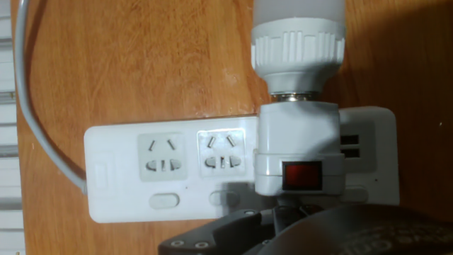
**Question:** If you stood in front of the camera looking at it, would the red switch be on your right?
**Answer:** No

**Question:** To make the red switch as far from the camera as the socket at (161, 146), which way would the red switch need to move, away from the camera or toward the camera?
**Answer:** Away from the camera

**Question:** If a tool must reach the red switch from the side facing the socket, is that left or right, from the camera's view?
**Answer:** Left

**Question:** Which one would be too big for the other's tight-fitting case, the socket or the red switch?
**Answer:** The socket

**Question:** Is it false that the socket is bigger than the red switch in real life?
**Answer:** No

